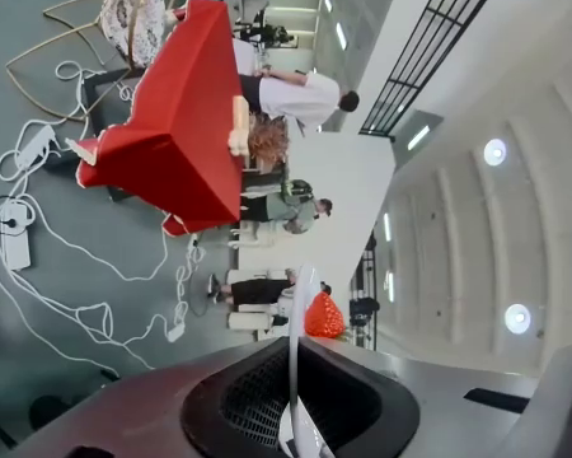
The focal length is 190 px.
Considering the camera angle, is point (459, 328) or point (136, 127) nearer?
point (136, 127)

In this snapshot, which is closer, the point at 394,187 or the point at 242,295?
the point at 242,295

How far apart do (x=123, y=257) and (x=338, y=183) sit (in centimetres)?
389.8

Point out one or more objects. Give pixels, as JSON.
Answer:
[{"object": "plate", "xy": [298, 311]}, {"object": "strawberry", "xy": [323, 317]}]

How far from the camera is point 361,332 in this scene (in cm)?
532.1

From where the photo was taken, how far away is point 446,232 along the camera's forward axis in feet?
16.19

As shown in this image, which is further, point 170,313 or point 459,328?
point 459,328

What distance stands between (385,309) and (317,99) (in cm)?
849.7

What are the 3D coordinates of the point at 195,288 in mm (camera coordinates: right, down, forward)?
(-1004, 641, 1949)

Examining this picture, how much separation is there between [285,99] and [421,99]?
388.9 centimetres

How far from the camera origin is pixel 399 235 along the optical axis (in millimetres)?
7020

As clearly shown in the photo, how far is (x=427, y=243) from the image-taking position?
5654 mm

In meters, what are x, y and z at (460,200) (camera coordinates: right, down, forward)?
(5.059, -0.924, 4.443)

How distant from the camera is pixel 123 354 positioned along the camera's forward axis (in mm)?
811

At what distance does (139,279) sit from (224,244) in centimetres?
202.5

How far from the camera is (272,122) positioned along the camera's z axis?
0.77 m

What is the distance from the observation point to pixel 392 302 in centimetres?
715.7

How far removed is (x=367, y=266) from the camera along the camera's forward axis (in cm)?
566.5
